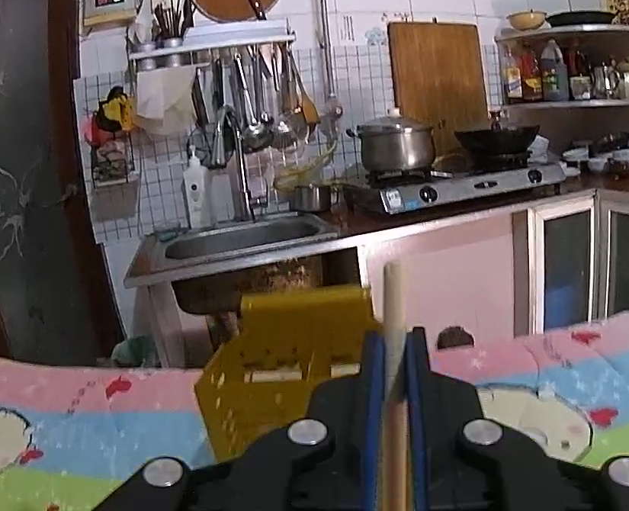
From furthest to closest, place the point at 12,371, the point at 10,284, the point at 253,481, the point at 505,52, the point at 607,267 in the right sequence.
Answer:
the point at 505,52 → the point at 10,284 → the point at 607,267 → the point at 12,371 → the point at 253,481

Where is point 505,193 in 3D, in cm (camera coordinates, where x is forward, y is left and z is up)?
(142.7, -61.8, 19.9)

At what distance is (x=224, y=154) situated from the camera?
1.47 m

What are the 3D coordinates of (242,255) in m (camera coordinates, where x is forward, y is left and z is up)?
(1.185, 0.182, 0.000)

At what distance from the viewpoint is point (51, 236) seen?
158.1 centimetres

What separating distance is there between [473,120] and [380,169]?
68.3 cm

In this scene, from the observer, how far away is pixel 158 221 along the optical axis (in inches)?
65.18

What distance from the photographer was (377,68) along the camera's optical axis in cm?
173.6

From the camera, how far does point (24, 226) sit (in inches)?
60.89

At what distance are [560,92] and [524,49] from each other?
26.7 centimetres

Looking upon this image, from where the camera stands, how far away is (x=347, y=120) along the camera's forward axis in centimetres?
173.9

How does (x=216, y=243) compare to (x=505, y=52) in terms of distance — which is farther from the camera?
(x=505, y=52)

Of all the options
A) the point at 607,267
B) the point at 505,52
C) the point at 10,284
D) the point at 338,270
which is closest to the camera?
the point at 338,270

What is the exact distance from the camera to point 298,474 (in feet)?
0.24

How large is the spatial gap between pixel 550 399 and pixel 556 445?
7.2 cm

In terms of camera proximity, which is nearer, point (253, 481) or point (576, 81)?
point (253, 481)

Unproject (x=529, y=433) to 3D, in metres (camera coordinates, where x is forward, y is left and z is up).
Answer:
(0.363, -0.183, -0.162)

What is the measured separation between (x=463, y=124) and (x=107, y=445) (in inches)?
67.59

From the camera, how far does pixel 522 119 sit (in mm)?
1910

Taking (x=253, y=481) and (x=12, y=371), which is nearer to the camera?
(x=253, y=481)

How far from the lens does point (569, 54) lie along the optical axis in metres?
1.71

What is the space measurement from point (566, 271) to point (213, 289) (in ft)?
3.87

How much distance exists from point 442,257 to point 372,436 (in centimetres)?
135.9
